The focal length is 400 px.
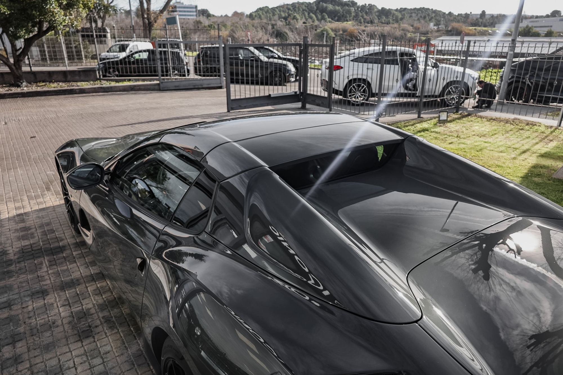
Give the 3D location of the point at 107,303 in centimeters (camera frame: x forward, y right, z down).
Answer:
(330, -143, 96)

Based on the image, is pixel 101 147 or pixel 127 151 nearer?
pixel 127 151

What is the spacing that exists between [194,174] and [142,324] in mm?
947

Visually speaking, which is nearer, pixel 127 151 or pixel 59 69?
pixel 127 151

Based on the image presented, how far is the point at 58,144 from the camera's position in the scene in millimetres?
8406

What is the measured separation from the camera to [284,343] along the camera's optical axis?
1.45 m

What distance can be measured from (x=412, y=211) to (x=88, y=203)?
252 cm

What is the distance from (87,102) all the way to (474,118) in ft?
41.1

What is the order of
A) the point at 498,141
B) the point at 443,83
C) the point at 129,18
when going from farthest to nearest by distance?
the point at 129,18, the point at 443,83, the point at 498,141

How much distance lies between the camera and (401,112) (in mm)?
10914

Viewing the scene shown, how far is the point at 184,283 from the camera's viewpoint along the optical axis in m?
1.89

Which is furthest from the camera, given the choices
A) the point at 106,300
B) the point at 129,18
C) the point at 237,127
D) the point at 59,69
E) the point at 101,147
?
the point at 129,18

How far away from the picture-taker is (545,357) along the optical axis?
1.34 meters

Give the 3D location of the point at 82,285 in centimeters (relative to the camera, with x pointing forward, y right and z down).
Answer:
(355, -177, 87)

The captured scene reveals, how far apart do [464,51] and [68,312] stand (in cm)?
1180

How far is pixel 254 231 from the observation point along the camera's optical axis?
5.85 feet

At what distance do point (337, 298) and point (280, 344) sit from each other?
10.7 inches

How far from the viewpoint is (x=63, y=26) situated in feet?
55.3

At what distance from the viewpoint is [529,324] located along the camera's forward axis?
1473 mm

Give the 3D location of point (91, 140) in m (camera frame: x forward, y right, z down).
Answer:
(4.37, -2.08, -0.51)

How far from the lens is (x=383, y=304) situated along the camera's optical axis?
1446mm

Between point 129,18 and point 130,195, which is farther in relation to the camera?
point 129,18

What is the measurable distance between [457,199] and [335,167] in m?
0.72
